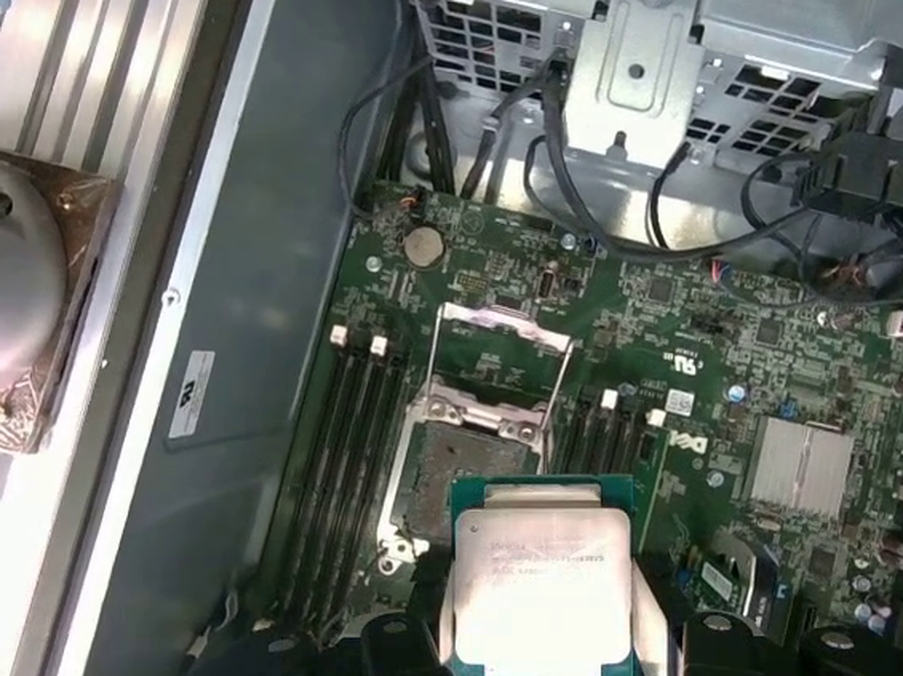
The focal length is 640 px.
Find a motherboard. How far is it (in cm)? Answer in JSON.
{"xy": [491, 347], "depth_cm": 32.3}
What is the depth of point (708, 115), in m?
0.30
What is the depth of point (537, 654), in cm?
15.2
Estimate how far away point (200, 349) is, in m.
0.21
